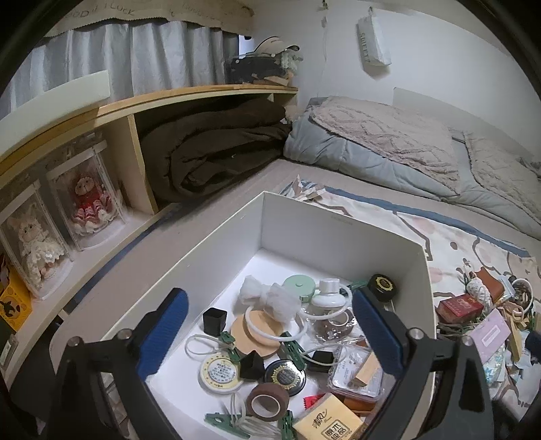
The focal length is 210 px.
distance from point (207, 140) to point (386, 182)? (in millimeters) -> ~619mm
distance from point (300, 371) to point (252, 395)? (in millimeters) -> ~64mm
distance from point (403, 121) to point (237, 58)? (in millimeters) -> ~901mm
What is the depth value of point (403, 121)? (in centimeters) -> ~69.6cm
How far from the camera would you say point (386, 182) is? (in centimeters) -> ~66.0cm
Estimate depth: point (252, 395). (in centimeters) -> ~16.0cm
